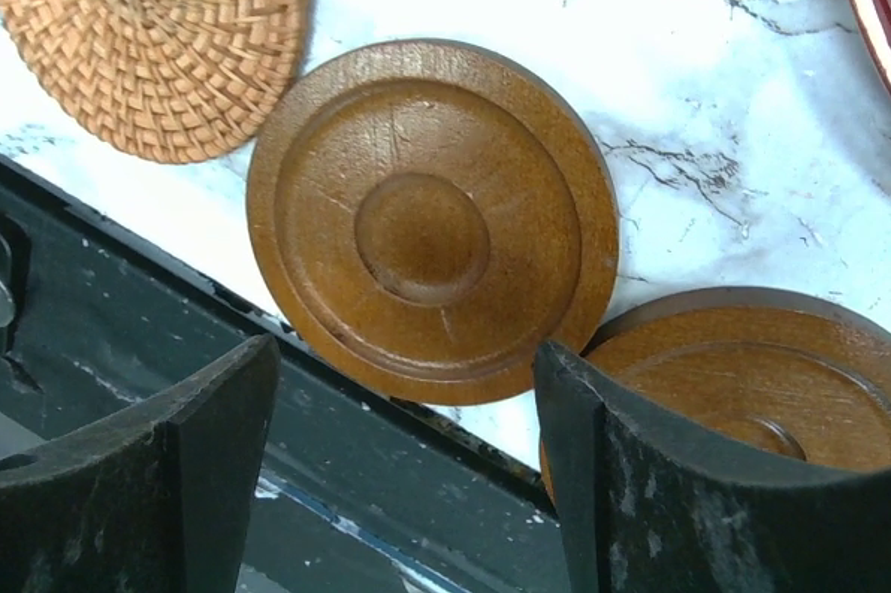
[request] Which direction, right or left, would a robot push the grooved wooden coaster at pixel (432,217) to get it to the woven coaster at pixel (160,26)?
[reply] left
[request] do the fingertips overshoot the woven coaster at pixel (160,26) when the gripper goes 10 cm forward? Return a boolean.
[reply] true
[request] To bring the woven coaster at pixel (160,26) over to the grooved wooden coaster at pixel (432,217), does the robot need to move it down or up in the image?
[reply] down
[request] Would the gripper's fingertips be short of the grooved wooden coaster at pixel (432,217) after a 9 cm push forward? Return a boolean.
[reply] false
